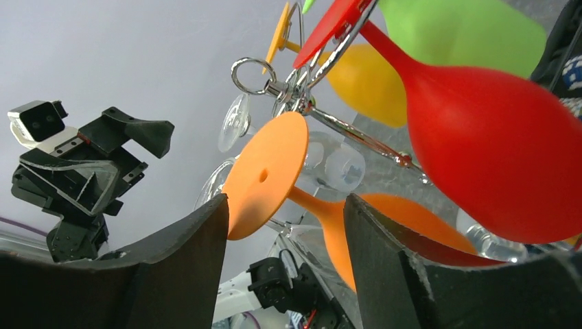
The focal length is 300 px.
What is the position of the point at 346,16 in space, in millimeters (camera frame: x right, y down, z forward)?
(22, -58, 115)

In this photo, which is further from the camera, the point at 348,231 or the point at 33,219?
the point at 33,219

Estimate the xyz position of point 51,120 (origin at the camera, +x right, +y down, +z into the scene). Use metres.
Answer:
(-0.306, -0.057, 0.377)

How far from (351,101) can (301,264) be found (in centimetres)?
50.3

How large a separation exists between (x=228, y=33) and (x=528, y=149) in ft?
2.43

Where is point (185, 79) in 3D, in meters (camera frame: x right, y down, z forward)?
(-0.262, -0.218, 0.745)

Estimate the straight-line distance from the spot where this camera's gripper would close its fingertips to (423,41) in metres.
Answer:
0.16

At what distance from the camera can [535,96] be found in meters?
0.14

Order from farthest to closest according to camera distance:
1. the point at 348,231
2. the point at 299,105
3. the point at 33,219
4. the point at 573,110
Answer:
1. the point at 33,219
2. the point at 573,110
3. the point at 299,105
4. the point at 348,231

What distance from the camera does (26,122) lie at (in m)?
0.35

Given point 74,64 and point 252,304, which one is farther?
point 74,64

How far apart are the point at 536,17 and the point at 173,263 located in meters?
0.60

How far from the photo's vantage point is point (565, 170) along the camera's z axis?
13.8cm

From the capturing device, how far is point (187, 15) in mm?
710

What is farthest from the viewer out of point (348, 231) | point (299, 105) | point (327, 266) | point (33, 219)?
point (33, 219)

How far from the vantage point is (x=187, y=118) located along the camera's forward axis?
2.524 ft

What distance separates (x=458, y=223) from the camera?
40.4 centimetres

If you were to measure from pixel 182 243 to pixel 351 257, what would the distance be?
0.07 meters

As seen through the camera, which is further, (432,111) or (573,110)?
(573,110)

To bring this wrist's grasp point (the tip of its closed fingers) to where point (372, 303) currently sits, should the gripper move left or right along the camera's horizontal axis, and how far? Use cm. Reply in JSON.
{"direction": "right", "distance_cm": 2.9}

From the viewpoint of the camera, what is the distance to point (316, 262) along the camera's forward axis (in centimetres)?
68.2

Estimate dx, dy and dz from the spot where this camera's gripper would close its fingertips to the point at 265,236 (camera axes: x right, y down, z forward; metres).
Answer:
(-0.073, 0.203, 0.764)

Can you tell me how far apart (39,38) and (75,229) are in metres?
0.48

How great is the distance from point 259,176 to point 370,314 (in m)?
0.08

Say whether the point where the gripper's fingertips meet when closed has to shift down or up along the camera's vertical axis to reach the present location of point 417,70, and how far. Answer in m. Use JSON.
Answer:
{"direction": "up", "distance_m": 0.064}

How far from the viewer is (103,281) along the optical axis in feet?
0.16

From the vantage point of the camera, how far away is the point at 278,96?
0.763ft
